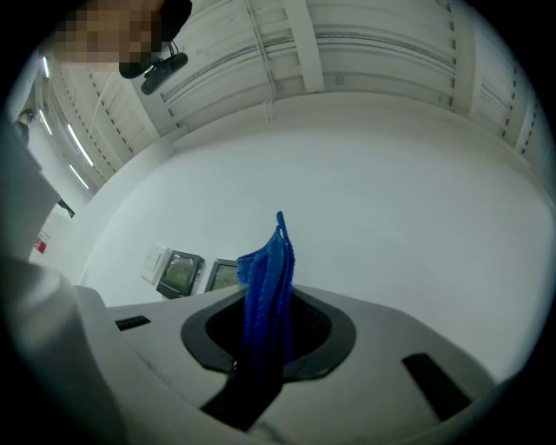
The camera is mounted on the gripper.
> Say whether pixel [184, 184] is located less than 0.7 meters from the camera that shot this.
yep
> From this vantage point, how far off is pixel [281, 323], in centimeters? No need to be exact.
Approximately 8 centimeters.
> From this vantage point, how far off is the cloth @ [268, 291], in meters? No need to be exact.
Approximately 0.08 meters.
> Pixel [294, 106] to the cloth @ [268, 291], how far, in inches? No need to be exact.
Close to 43 inches.
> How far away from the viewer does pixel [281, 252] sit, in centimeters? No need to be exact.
9 centimeters, roughly.
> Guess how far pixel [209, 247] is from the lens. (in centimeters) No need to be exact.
Estimated at 22 centimeters.
